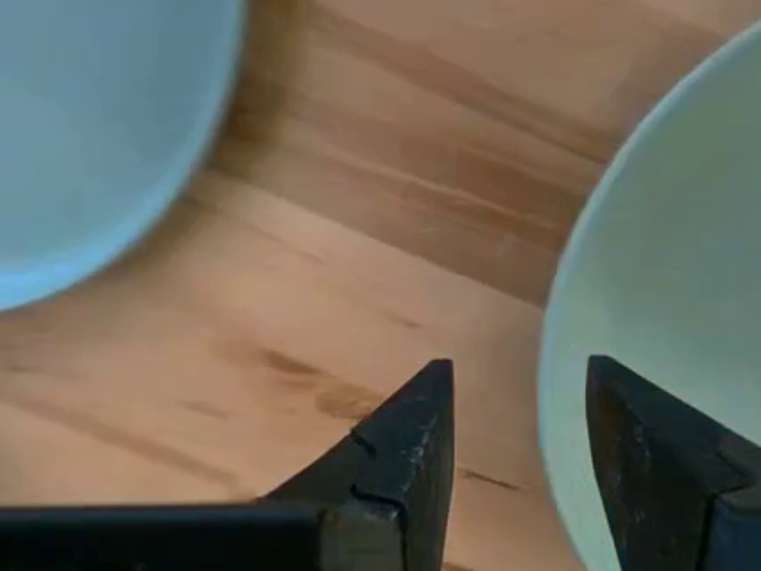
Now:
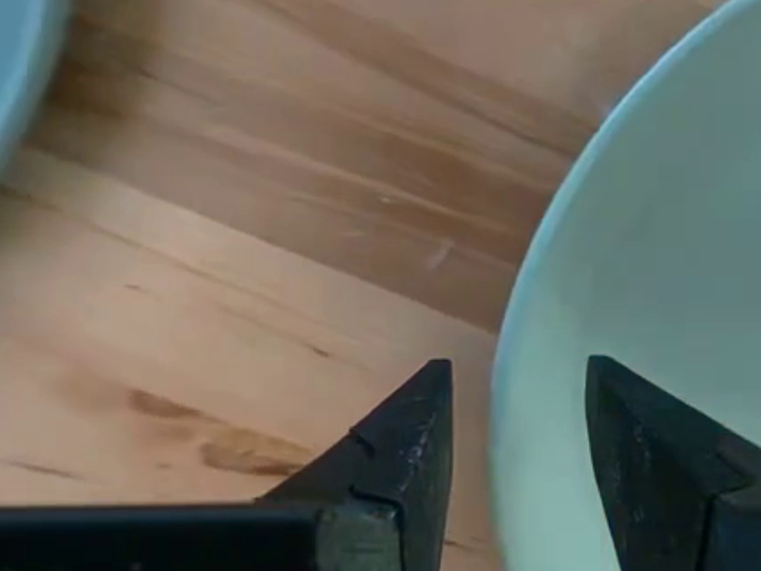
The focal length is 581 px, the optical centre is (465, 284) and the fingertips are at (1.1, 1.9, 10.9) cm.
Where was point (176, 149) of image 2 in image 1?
[309, 167]
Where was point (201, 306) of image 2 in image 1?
[322, 288]
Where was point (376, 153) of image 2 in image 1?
[454, 166]
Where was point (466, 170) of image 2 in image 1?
[522, 179]
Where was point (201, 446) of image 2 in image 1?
[318, 397]
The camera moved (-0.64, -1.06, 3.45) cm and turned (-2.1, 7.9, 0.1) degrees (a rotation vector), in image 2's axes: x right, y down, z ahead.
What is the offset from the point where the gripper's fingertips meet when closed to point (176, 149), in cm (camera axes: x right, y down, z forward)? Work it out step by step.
Same point in image 1: (309, 167)
Lens distortion: small
With the camera's turn undone = (309, 167) rotated by (2.1, -7.9, -0.1) degrees = (217, 139)
Shift in x = 217 - 176 = 41 px
Pixels from centre = 217 - 465 = -248 px
Depth = (focal length × move right - pixels from centre × move ahead) / shift = (581 × (-0.64) - (-248) × 3.45) / 41 = (-371.84 - (-855.6)) / 41 = 483.76 / 41 = 11.8 cm
Right of the camera = (x - centre x) × depth / focal length = (176 - 465) × 11.8 / 581 = -5.9 cm
Down from the camera = (y - centre y) × depth / focal length = (149 - 284) × 11.8 / 581 = -2.7 cm
Offset = (right, down, depth) - fingertips = (-5.9, -2.7, 11.8) - (1.1, 1.9, 10.9) = (-7.0, -4.6, 0.9) cm
Between the fingers? no
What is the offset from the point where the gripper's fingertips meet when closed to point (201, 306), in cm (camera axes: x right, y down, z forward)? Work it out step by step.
Same point in image 1: (322, 288)
Lens distortion: small
With the camera's turn undone = (322, 288) rotated by (2.1, -7.9, -0.1) degrees = (233, 267)
Shift in y = 267 - 306 = -39 px
Pixels from centre = 267 - 284 = -17 px
Depth = (focal length × move down - pixels from centre × move ahead) / shift = (581 × (-1.06) - (-17) × 3.45) / (-39) = (-615.86 - (-58.65)) / (-39) = -557.21 / (-39) = 14.3 cm
Right of the camera = (x - centre x) × depth / focal length = (201 - 465) × 14.3 / 581 = -6.5 cm
Down from the camera = (y - centre y) × depth / focal length = (306 - 284) × 14.3 / 581 = 0.5 cm
Offset = (right, down, depth) - fingertips = (-6.5, 0.5, 14.3) - (1.1, 1.9, 10.9) = (-7.6, -1.4, 3.4) cm
Between the fingers? no
